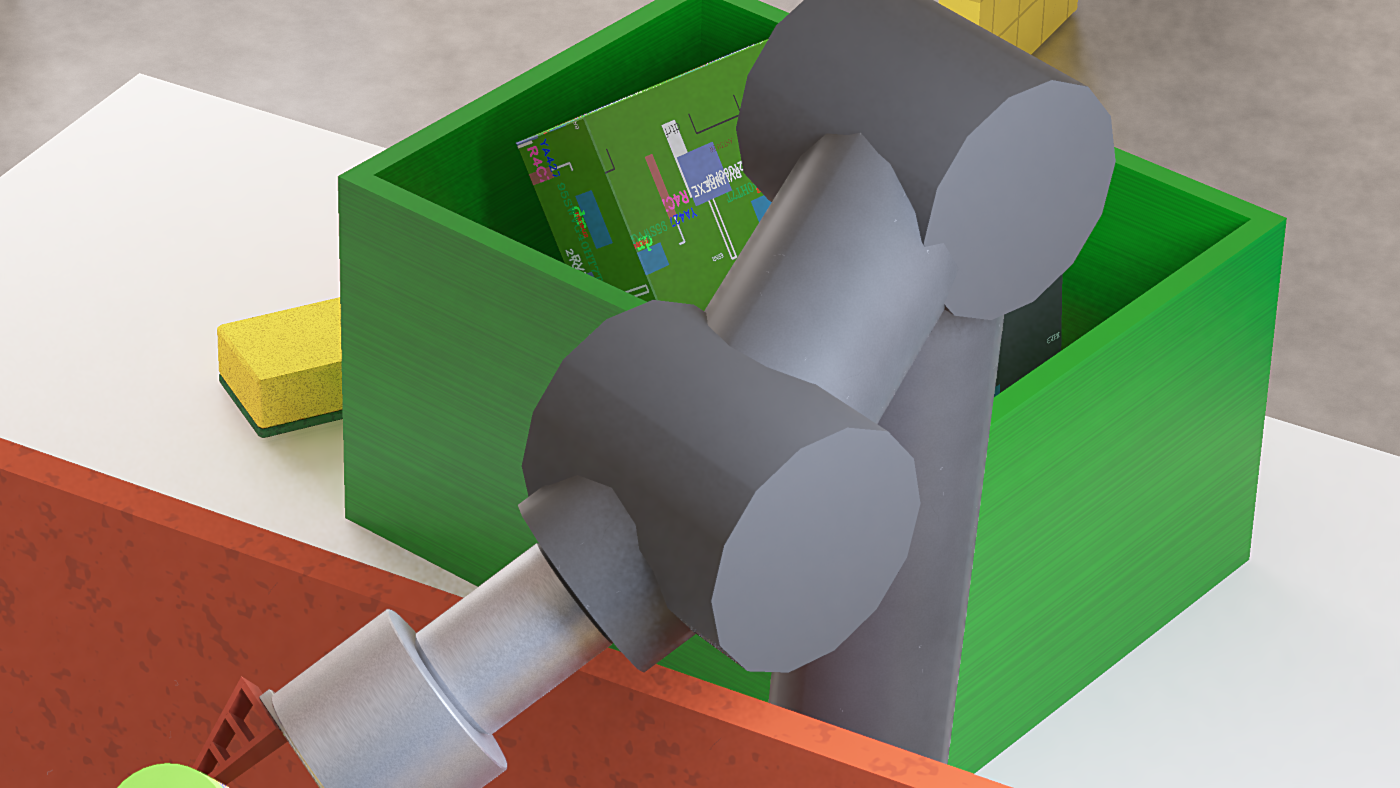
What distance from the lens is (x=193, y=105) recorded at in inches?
115.63

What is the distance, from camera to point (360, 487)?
2.539 metres

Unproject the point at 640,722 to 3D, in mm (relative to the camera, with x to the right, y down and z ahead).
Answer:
(-25, 136, 1920)

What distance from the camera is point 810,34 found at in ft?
6.370

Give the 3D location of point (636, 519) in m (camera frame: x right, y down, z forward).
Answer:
(-0.025, 0.049, 1.814)

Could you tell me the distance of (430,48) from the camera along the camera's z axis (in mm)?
4369

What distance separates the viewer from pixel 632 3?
175.31 inches

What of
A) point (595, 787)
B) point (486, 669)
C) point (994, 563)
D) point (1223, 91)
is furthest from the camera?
point (1223, 91)

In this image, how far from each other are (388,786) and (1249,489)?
815mm

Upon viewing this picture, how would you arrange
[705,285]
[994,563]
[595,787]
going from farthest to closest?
[705,285], [994,563], [595,787]

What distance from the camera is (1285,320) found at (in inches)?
157.59

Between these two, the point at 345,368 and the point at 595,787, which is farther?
the point at 345,368

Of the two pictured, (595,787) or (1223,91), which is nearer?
(595,787)

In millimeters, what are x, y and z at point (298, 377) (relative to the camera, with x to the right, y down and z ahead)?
(-227, -9, 2611)

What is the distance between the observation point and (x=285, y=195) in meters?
2.847

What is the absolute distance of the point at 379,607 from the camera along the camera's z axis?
77.26 inches

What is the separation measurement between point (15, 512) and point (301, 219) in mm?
797

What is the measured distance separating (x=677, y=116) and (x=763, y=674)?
0.310 meters

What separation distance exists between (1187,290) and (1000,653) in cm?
20.9

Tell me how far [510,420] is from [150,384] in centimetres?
32.2

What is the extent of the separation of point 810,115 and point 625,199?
0.512 m

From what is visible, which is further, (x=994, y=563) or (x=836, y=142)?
(x=994, y=563)

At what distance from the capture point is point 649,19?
2.590m
